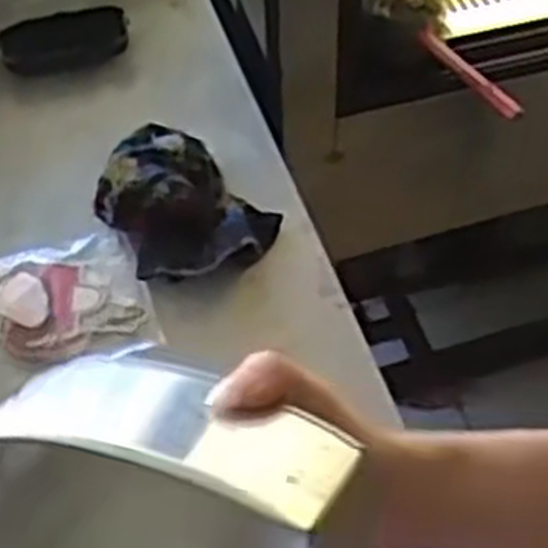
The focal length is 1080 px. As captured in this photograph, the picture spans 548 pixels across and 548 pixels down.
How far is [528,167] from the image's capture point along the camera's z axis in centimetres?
110.3

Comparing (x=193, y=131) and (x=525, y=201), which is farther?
(x=525, y=201)

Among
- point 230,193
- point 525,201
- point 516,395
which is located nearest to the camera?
point 230,193

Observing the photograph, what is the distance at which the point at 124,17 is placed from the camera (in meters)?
0.93

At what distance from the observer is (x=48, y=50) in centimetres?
92.0

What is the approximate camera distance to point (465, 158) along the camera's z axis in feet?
3.46

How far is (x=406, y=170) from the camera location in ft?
3.43

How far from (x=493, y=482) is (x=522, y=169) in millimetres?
723

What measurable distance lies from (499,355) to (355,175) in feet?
1.61

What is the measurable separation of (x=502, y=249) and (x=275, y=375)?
1195 mm

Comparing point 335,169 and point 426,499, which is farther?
point 335,169

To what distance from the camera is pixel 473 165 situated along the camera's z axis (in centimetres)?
107.0

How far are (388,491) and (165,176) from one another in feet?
1.44

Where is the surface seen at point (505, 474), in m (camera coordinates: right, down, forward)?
(0.090, 0.078, 0.422)

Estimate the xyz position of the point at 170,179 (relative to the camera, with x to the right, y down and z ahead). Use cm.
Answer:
(-7.6, -7.0, 80.4)

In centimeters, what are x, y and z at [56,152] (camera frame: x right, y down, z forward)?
(-17.4, -9.8, 87.2)

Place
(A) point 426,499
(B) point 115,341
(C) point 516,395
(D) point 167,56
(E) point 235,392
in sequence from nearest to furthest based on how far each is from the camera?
(E) point 235,392 < (A) point 426,499 < (B) point 115,341 < (D) point 167,56 < (C) point 516,395

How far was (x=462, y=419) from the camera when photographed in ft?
4.87

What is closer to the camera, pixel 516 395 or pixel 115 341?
pixel 115 341

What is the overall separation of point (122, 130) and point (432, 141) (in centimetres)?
30.6

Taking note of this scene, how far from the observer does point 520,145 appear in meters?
1.07

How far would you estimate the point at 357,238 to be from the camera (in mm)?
1112

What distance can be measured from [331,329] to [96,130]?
0.861 ft
